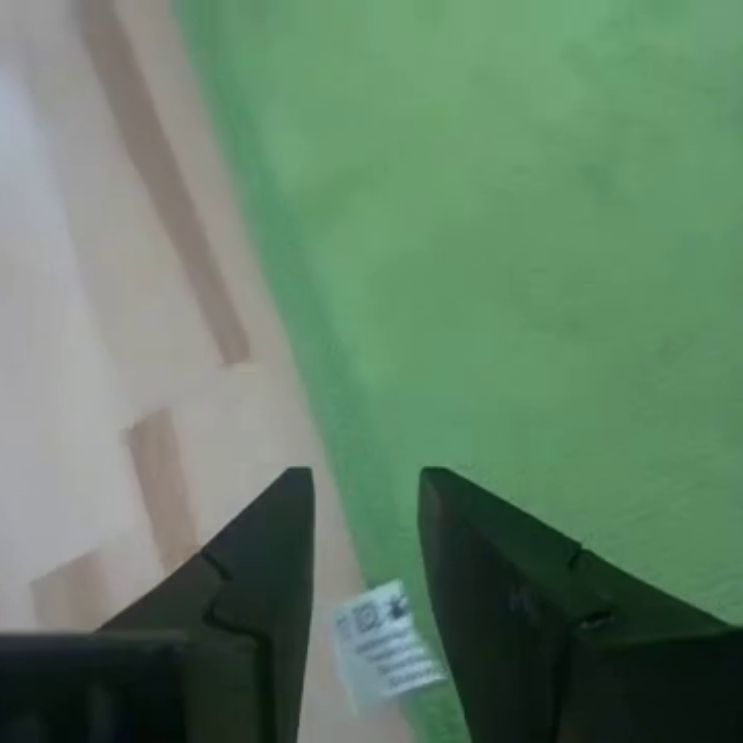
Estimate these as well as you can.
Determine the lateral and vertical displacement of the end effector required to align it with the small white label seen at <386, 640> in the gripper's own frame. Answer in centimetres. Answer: right 0.8 cm; down 4.9 cm
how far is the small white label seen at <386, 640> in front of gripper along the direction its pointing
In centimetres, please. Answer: 1.9 cm
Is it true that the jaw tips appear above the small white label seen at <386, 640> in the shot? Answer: yes
